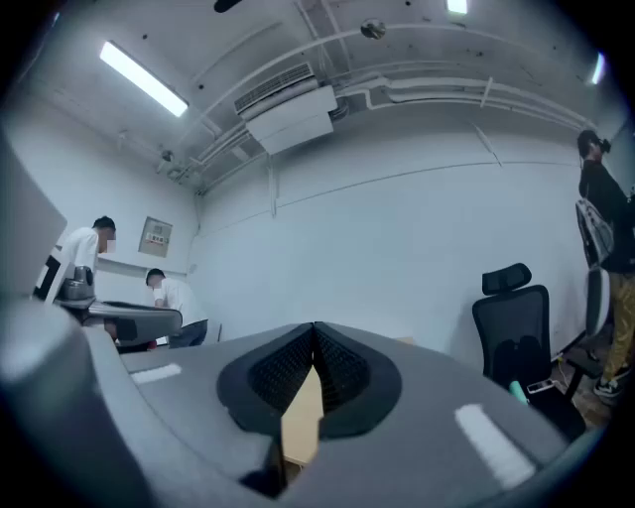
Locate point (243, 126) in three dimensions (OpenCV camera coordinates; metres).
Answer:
(-0.933, -1.620, 1.529)

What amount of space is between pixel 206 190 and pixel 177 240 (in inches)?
44.82

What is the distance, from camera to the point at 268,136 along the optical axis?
147.4 cm

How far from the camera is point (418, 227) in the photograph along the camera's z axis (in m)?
1.147

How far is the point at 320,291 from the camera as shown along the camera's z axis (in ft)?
4.356

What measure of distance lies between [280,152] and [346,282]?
6.956 feet

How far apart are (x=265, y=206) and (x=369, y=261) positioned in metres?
1.416

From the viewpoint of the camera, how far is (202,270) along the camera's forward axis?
2096mm

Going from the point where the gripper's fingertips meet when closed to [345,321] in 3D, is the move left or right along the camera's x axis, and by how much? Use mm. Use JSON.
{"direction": "right", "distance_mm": 265}

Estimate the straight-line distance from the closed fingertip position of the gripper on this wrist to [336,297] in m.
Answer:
1.224

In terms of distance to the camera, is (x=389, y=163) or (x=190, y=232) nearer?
(x=389, y=163)

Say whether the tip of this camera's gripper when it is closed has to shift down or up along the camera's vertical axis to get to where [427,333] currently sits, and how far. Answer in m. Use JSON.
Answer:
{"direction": "down", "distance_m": 0.598}

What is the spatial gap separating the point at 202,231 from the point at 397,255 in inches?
116.77

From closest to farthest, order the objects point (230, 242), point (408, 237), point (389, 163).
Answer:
point (408, 237) → point (389, 163) → point (230, 242)

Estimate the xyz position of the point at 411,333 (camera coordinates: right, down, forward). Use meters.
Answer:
(0.751, 0.653, 0.971)

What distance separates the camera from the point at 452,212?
3.436ft

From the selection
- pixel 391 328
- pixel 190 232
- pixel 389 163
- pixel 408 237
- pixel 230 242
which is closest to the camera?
pixel 391 328

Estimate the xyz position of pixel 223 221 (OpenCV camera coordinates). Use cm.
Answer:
(-142.7, -44.8, 212.8)

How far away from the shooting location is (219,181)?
2373 mm

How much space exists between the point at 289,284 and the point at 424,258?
1.242 meters

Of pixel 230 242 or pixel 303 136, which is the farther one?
pixel 230 242

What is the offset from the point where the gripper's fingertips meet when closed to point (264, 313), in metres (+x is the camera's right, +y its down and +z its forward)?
(-0.532, 0.615, 1.386)

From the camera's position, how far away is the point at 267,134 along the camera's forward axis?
4.745 feet

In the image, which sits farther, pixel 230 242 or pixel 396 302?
pixel 230 242

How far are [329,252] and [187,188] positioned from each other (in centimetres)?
296.5

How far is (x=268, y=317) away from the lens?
4.805ft

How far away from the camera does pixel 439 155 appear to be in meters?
1.187
